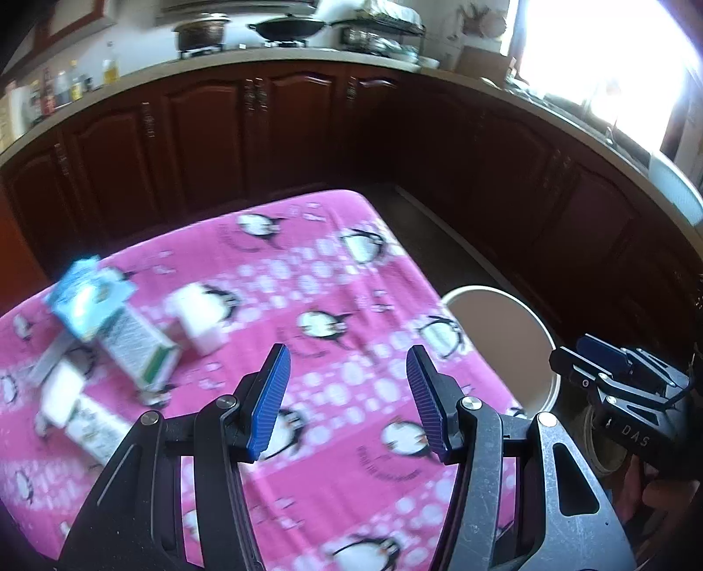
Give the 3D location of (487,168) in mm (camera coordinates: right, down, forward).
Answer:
(595, -506, 963)

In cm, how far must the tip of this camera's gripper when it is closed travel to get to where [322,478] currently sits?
12.7

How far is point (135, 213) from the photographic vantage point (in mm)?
845

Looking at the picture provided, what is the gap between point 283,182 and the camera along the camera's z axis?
1.172 meters

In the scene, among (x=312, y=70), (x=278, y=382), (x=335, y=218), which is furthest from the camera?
(x=312, y=70)

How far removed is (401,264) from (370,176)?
1.242 m

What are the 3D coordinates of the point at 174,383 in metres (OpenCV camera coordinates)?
(-0.166, 0.092, 0.209)

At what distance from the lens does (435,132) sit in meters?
1.118

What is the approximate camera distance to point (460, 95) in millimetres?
898

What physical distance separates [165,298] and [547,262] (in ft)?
3.847

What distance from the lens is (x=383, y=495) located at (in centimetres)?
16.9

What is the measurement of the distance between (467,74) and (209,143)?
1.576 m

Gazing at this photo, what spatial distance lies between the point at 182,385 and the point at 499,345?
561 millimetres

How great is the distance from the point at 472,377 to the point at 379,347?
102 millimetres

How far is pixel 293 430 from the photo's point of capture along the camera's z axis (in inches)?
7.89

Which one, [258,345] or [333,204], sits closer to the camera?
[258,345]

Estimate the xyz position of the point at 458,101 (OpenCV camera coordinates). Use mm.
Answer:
(490, -829, 925)

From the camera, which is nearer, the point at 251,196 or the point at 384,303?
the point at 384,303

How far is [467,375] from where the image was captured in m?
0.245

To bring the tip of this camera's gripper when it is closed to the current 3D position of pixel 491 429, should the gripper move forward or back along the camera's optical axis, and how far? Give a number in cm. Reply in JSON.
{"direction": "back", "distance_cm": 7.0}

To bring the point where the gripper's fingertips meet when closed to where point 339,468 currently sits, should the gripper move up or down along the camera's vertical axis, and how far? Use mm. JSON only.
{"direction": "down", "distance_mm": 111}

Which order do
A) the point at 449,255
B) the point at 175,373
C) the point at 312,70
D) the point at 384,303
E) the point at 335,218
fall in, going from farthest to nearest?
the point at 449,255 → the point at 312,70 → the point at 335,218 → the point at 384,303 → the point at 175,373

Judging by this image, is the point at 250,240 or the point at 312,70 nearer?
the point at 250,240

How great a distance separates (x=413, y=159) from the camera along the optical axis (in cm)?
131.7

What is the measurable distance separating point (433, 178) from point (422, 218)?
234 mm

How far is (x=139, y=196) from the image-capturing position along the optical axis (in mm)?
809

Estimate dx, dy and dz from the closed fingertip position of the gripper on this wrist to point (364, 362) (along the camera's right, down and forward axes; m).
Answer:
(0.016, 0.036, 0.119)
